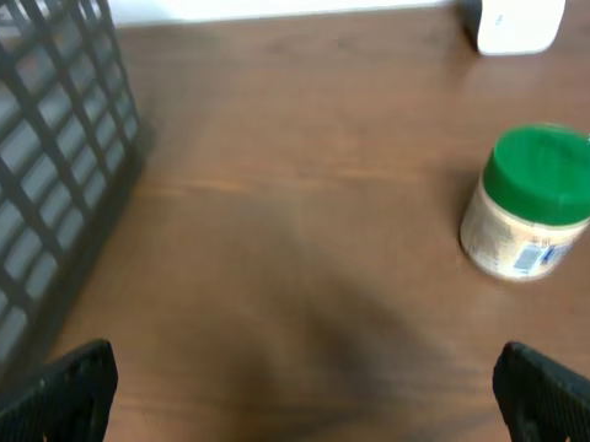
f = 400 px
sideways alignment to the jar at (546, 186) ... right 13 cm
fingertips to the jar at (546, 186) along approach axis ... 13 cm
